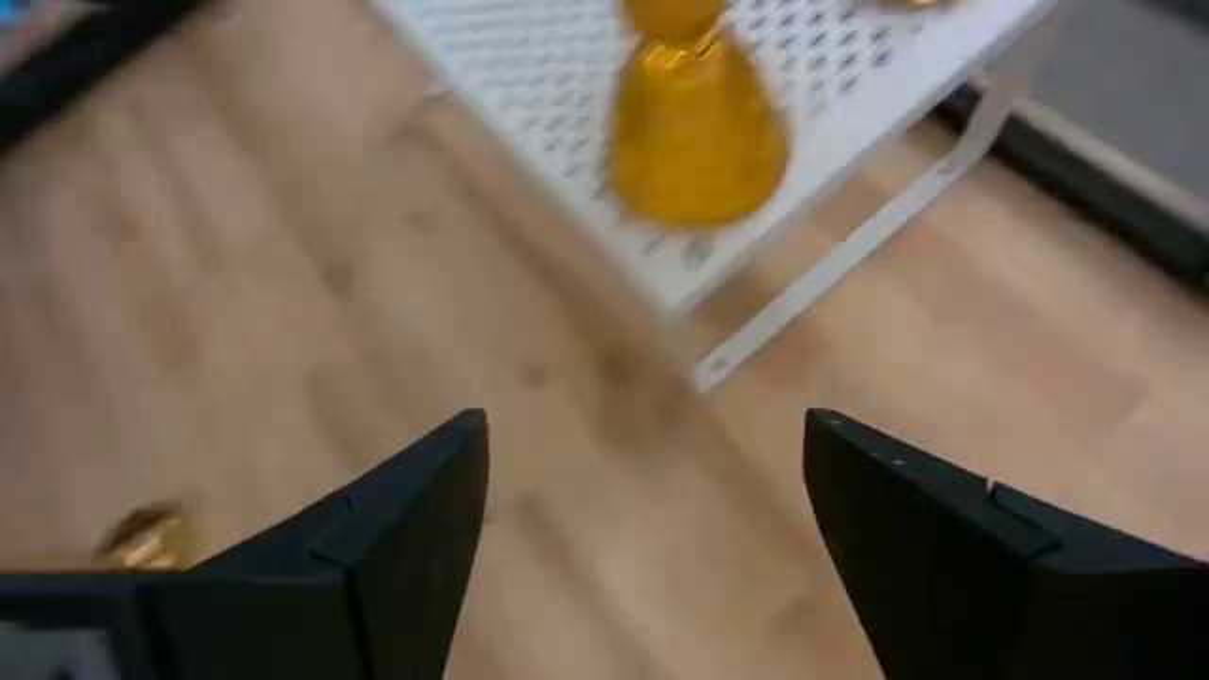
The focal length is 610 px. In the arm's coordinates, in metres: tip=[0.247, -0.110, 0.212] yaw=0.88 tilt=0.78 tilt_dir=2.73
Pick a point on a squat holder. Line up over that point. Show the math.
Squat holder: at (698, 123)
Going straight down, the gripper lands at: (738, 533)
Offset right in the picture: about 0.007 m (measured parallel to the ground, though from here the point appears left of the landing spot)
Offset up in the picture: about 0.111 m
Picture right, in the arm's axes = (cos(yaw), sin(yaw)) = (cos(0.88), sin(0.88)) = (0.637, 0.771)
Picture up, in the arm's axes = (-sin(yaw), cos(yaw)) = (-0.771, 0.637)
Move = offset right * picture right + offset up * picture up = 0.007 * (0.637, 0.771) + 0.111 * (-0.771, 0.637) = (-0.081, 0.076) m
Goal = tip + move = (0.247, -0.110) + (-0.081, 0.076) = (0.166, -0.034) m
Length of the move = sqrt((-0.081)^2 + 0.076^2) = 0.111 m
Already lined up (within 0.02 m)? 0.111 >= 0.02, so no
